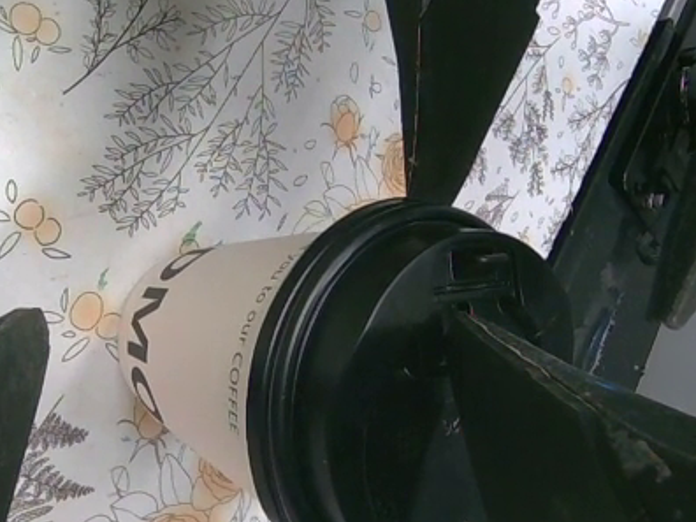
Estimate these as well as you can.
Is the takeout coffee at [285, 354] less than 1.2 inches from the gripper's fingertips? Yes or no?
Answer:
Yes
